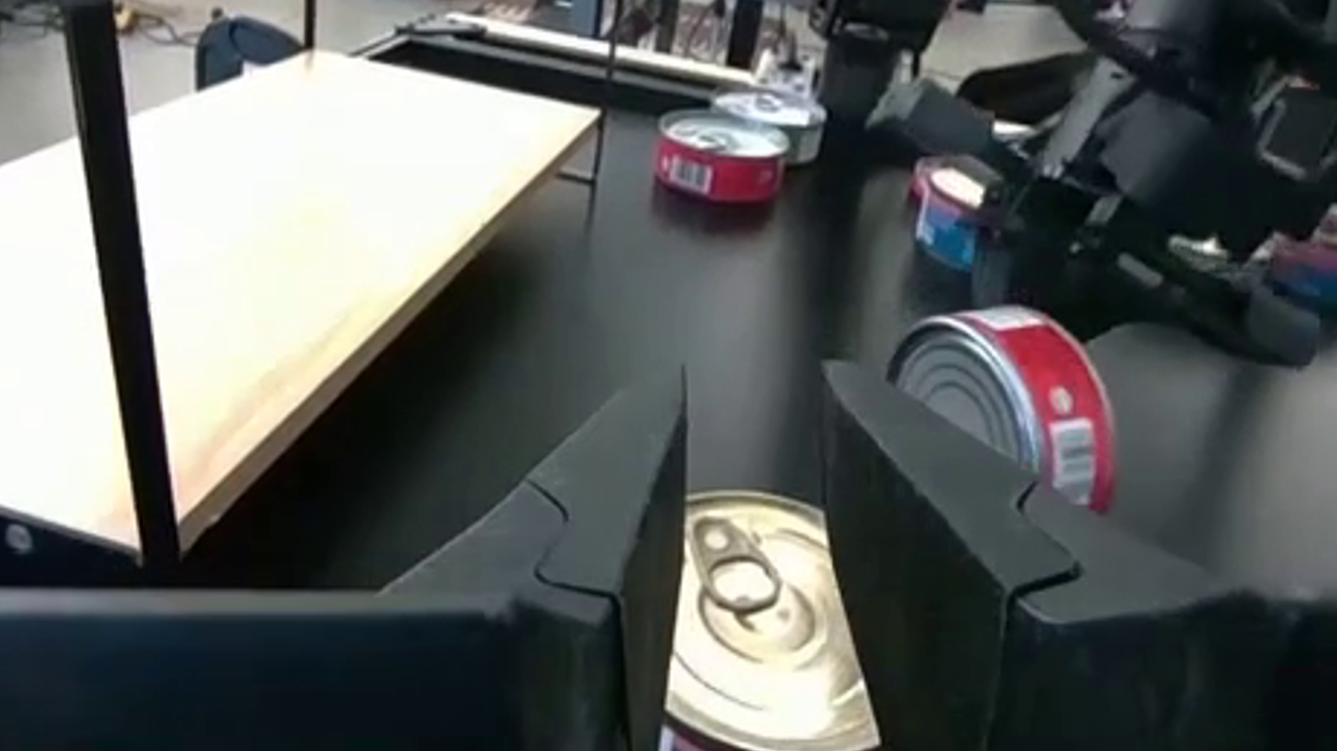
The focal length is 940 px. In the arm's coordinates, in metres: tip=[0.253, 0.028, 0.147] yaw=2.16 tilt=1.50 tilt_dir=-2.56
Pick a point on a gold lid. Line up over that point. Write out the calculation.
Gold lid: at (755, 642)
Where the gripper would land: below the picture
Error right in the picture ≈ 0.031 m
Error up in the picture ≈ 0.106 m
Picture right, in the arm's axes = (cos(yaw), sin(yaw)) = (cos(2.16), sin(2.16)) = (-0.556, 0.831)
Picture up, in the arm's axes = (-sin(yaw), cos(yaw)) = (-0.831, -0.556)
Move = error right × picture right + error up × picture up = 0.031 × (-0.556, 0.831) + 0.106 × (-0.831, -0.556) = (-0.105, -0.033) m
Target = tip + move = (0.253, 0.028) + (-0.105, -0.033) = (0.148, -0.005) m
Length of the move = √((-0.105)² + (-0.033)²) = 0.110 m
Lined up already (within 0.02 m)? 0.110 ≥ 0.02, so no
